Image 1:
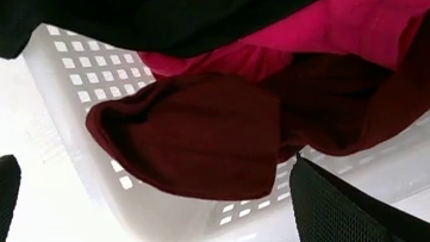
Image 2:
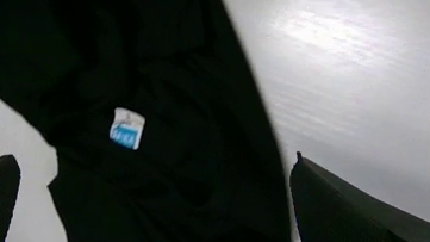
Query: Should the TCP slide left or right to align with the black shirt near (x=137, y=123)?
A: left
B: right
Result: A
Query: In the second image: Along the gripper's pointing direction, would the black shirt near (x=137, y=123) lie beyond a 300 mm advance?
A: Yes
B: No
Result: B
